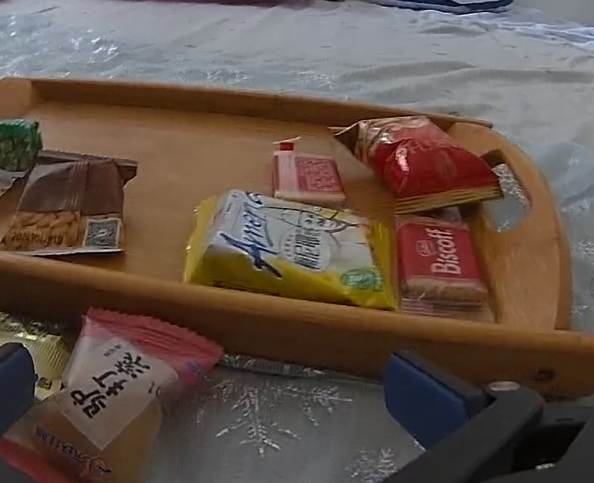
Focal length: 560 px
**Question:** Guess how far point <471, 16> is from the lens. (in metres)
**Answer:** 1.128

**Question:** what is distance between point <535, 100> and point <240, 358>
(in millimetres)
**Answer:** 496

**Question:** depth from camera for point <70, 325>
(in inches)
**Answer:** 7.2

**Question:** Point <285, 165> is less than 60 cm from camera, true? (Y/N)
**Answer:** Y.

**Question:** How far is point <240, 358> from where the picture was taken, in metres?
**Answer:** 0.181

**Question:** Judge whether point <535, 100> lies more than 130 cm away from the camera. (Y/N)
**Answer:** N.

